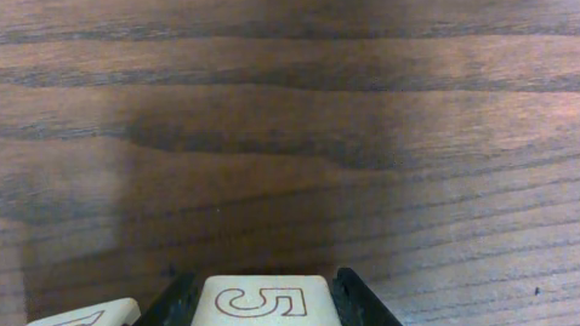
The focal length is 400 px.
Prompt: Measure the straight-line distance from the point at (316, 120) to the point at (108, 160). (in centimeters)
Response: 5.4

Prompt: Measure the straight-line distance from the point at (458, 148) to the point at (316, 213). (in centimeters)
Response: 4.1

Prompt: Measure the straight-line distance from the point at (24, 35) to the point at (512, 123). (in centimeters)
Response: 12.9

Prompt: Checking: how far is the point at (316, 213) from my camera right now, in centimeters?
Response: 10.4

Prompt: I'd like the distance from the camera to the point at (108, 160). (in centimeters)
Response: 9.8

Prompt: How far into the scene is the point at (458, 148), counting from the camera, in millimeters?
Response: 107

